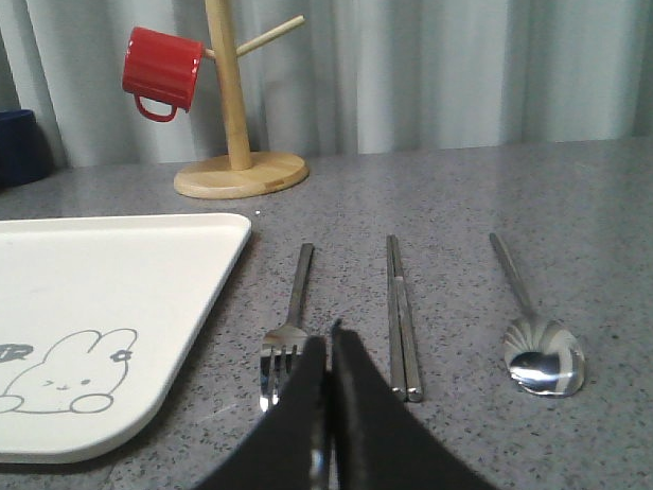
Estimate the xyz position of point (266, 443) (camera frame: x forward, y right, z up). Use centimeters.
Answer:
(7.4, -0.8, -2.8)

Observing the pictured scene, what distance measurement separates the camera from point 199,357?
286 millimetres

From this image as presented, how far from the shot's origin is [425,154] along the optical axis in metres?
0.63

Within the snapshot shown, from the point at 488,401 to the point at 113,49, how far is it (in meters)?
0.61

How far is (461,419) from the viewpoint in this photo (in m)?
0.23

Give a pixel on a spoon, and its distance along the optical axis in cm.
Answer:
(535, 338), 26.8 cm

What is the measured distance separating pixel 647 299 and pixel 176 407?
270 millimetres

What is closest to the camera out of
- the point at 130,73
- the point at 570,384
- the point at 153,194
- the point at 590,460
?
the point at 590,460

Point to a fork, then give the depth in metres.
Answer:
[288,325], 0.304 metres

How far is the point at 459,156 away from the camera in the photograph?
614mm

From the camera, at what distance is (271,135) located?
66.1cm

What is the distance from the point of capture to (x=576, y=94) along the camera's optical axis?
0.62 m

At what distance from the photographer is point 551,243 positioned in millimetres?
387

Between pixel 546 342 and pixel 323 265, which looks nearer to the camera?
pixel 546 342

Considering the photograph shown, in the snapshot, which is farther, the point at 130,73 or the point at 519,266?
the point at 130,73

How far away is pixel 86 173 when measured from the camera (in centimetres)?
64.5

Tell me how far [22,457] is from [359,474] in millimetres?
203

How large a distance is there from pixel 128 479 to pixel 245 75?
0.51 meters

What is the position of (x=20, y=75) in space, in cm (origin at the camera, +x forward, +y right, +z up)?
(65.8, -38.7, 21.4)
